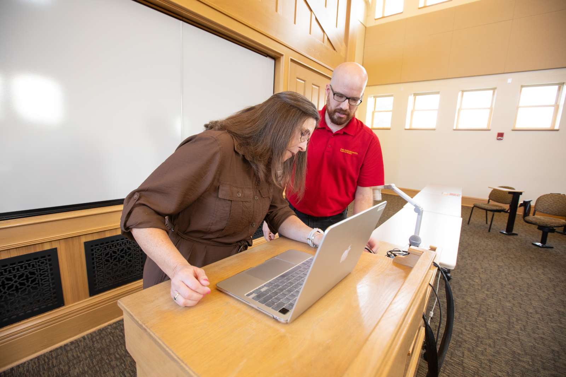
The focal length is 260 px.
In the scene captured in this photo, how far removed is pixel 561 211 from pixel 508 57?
12.7 ft

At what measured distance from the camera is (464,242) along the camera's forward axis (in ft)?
12.1

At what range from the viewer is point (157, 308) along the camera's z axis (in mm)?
594

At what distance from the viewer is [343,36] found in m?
3.29

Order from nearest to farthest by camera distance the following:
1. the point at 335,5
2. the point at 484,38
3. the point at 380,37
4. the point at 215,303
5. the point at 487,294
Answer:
the point at 215,303 < the point at 487,294 < the point at 335,5 < the point at 484,38 < the point at 380,37

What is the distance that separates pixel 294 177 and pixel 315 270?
0.72 m

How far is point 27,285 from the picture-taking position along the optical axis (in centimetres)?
140

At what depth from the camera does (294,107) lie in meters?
0.92

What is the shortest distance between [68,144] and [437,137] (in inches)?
287

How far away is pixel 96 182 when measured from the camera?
5.25 feet

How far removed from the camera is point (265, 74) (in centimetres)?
254

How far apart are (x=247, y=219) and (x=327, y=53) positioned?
2.76m

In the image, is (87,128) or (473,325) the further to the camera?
(473,325)

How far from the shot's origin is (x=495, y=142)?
5828 mm

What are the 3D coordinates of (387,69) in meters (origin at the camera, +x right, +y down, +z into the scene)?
(2.85, -3.24, 6.95)

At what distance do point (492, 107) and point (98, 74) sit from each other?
292 inches

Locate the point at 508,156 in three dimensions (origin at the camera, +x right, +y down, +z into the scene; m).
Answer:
(5.05, -0.71, 5.71)

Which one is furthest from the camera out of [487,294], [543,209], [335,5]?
[543,209]

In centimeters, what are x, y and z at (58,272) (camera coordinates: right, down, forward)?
(-132, 50, 150)

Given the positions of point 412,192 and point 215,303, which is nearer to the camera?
point 215,303

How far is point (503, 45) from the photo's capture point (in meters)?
5.57

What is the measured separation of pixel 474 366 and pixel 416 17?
7598mm

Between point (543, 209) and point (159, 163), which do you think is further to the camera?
point (543, 209)
